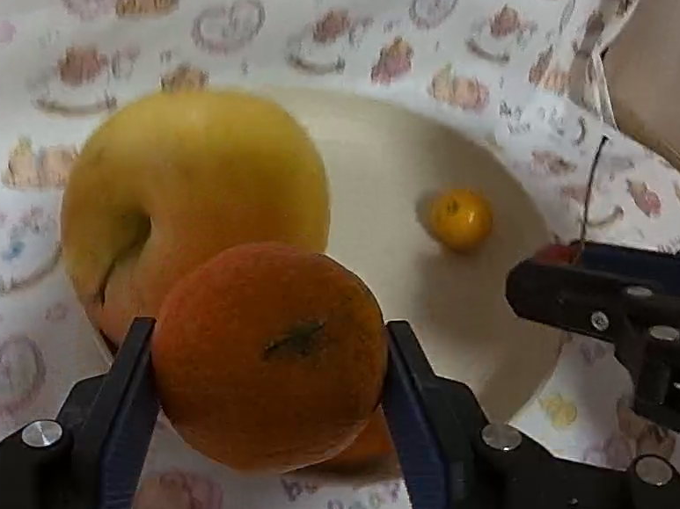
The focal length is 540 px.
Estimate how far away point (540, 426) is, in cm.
17.7
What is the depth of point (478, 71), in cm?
34.5
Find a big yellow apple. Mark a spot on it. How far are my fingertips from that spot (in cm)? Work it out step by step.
Where the fingertips would meet: pixel (263, 333), depth ≈ 13.1 cm
Big yellow apple: pixel (192, 174), depth ≈ 14.1 cm
Forward = object depth - fingertip depth = 14.1 - 13.1 = 1.0 cm
Right of the fingertips ≈ -1.9 cm
Down from the fingertips ≈ -3.9 cm
Straight-line distance = √(forward² + right² + down²) = √(1.0² + (-1.9)² + (-3.9)²) = 4.5 cm
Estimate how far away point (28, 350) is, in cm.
18.7
